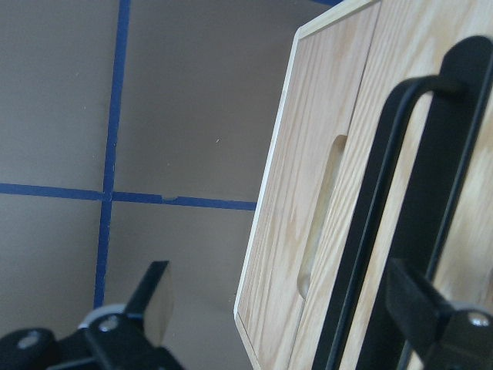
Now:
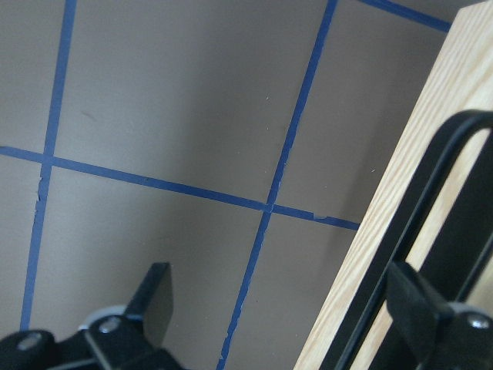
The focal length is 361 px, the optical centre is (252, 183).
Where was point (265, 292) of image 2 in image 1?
[125, 292]
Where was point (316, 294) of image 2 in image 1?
[186, 285]
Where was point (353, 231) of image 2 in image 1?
[213, 209]
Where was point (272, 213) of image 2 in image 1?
[112, 202]
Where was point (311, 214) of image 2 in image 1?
[159, 197]
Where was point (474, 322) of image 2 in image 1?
on the gripper
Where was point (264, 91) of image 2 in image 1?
[72, 67]
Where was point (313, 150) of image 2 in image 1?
[144, 126]
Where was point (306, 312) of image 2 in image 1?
[179, 307]
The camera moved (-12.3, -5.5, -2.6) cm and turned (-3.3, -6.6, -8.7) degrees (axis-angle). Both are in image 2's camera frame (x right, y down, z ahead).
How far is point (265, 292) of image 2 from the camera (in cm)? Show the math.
In image 1: (125, 292)
Lens distortion: small
Corrected for the turn = (125, 292) rotated by (3.3, 6.6, 8.7) degrees = (159, 250)
Disparity in x = 159 - 265 = -106 px
Pixels from centre = 159 - 252 = -93 px
Depth = (focal length × move right - pixels from centre × move ahead) / disparity = (361 × (-12.3) - (-93) × (-2.6)) / (-106) = (-4440.3 - 241.8) / (-106) = -4682.1 / (-106) = 44.2 cm
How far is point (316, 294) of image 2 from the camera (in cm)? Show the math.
In image 1: (186, 285)
Lens distortion: small
Corrected for the turn = (186, 285) rotated by (3.3, 6.6, 8.7) degrees = (216, 254)
Disparity in x = 216 - 316 = -100 px
Pixels from centre = 216 - 252 = -36 px
Depth = (focal length × move right - pixels from centre × move ahead) / disparity = (361 × (-12.3) - (-36) × (-2.6)) / (-100) = (-4440.3 - 93.6) / (-100) = -4533.9 / (-100) = 45.3 cm
